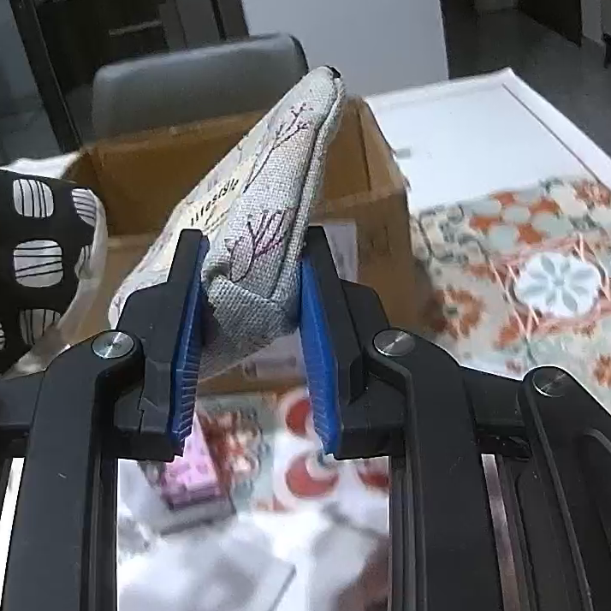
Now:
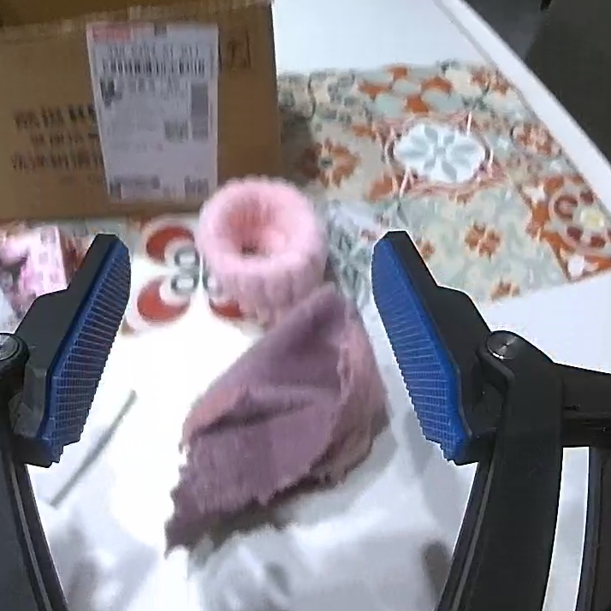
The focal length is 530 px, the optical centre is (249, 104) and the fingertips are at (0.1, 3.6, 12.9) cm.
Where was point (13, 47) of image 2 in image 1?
[136, 247]
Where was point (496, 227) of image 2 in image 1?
out of view
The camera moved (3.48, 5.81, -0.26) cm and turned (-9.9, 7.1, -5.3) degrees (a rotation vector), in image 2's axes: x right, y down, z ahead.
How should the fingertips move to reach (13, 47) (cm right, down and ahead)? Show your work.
In image 1: (136, 247)
Lens distortion: too large to triangulate
Depth by eye ≈ 27.9 cm
Right of the camera ≈ -13.4 cm
Down from the camera ≈ -3.2 cm
From the fingertips = (right, down, depth) − fingertips = (-13.4, -3.2, 27.9) − (0.1, 3.6, 12.9) = (-13.5, -6.8, 15.0) cm
Between the fingers? no
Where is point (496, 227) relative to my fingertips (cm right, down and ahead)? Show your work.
In image 1: out of view, so can't triangulate
Depth by eye ≈ 31.6 cm
Right of the camera ≈ 16.4 cm
Down from the camera ≈ 8.1 cm
From the fingertips = (right, down, depth) − fingertips = (16.4, 8.1, 31.6) − (0.1, 3.6, 12.9) = (16.3, 4.5, 18.7) cm
Between the fingers? no
